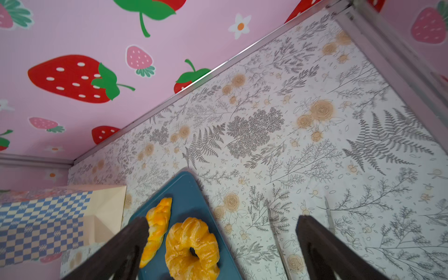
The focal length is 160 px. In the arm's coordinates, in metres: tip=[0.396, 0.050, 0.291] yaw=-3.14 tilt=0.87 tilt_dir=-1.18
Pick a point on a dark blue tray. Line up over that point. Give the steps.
Dark blue tray: pixel (181, 189)
Going straight down, the gripper lands at: (274, 204)
Offset right in the image ≈ -0.250 m
Offset up in the image ≈ 0.031 m
Image right, in the arm's axes = (cos(yaw), sin(yaw)) = (cos(-3.14), sin(-3.14)) = (-1.000, -0.002)
Image up, in the arm's axes = (-sin(yaw), cos(yaw)) = (0.002, -1.000)
Move = offset right × image right + offset up × image up = -0.250 × (-1.000, -0.002) + 0.031 × (0.002, -1.000) = (0.250, -0.030) m
Target = tip + move = (0.396, 0.050) + (0.250, -0.030) = (0.646, 0.020) m
Distance to move = √(0.250² + (-0.030)²) = 0.252 m
Lined up to begin with (within 0.02 m)? 0.252 ≥ 0.02, so no
